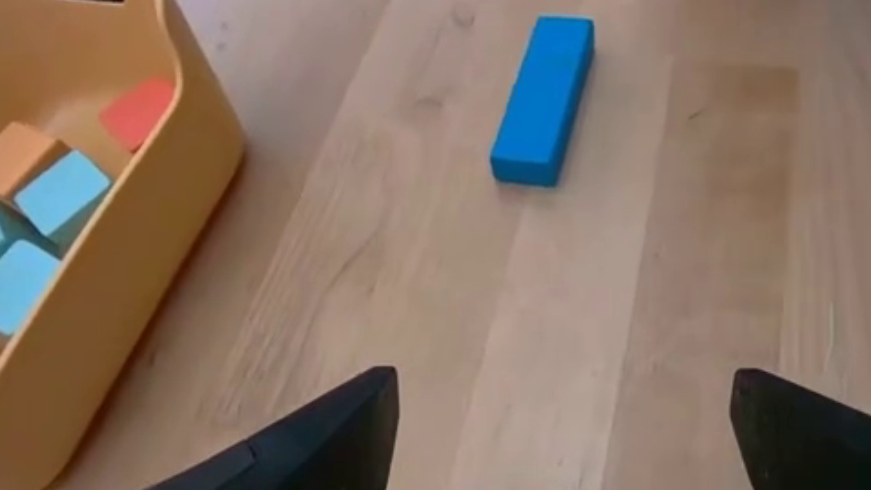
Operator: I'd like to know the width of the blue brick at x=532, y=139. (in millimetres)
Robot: 26 mm.
